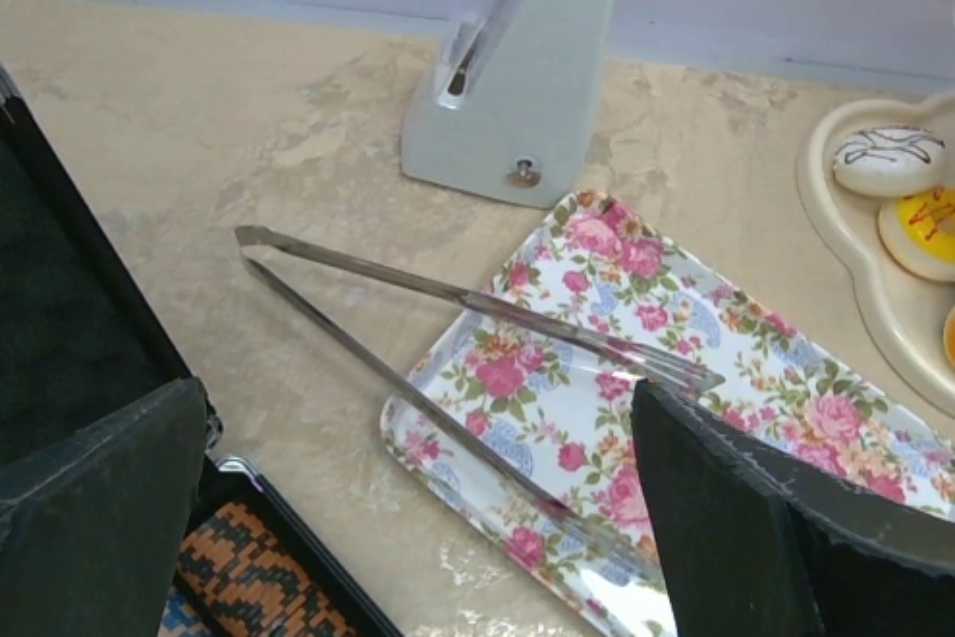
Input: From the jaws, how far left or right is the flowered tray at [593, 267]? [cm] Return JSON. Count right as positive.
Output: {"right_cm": 9.3}
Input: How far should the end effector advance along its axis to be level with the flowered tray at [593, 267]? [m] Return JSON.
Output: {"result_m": 0.228}
